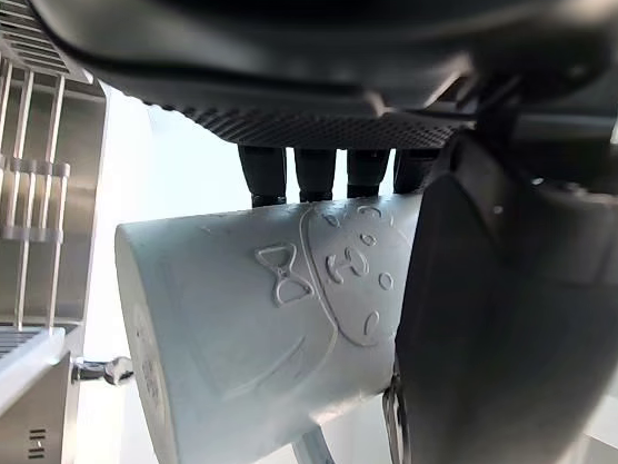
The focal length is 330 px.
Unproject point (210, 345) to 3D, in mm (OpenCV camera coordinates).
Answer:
(-22, 25, 75)

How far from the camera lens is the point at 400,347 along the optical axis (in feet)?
0.228

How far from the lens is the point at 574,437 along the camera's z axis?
0.178ft

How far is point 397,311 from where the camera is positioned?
0.090 m

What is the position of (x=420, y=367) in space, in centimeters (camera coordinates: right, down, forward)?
(2.3, 2.7, 6.4)

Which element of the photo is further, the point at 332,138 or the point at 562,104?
the point at 332,138

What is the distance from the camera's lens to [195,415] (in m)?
0.072

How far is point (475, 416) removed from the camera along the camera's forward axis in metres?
0.056

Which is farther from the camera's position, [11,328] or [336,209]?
[11,328]

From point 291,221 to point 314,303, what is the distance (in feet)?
0.082

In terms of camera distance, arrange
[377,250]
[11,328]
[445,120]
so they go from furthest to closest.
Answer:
[11,328] → [377,250] → [445,120]

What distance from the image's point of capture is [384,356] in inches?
3.37

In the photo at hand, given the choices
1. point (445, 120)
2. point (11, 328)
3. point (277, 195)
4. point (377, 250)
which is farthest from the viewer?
point (11, 328)

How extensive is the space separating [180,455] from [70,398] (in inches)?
22.81

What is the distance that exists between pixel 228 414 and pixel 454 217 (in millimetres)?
63

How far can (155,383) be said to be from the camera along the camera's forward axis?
0.080m

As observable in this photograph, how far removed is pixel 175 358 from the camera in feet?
0.239

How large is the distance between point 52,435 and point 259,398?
0.592 metres

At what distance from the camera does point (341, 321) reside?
8.5 centimetres

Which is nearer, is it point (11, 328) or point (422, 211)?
point (422, 211)

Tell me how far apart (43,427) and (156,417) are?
0.566m

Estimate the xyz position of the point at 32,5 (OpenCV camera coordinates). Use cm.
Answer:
(-3.7, -3.1, 4.9)
